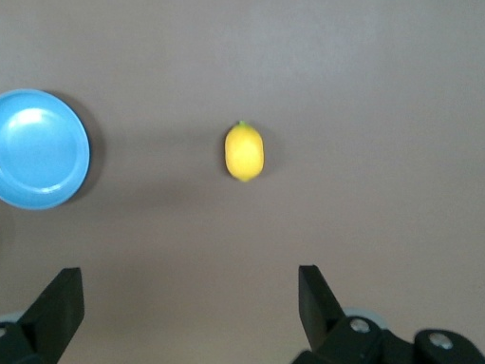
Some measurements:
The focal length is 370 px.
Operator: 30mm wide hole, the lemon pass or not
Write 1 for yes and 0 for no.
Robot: 0
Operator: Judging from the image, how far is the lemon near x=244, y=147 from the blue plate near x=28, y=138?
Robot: 360mm
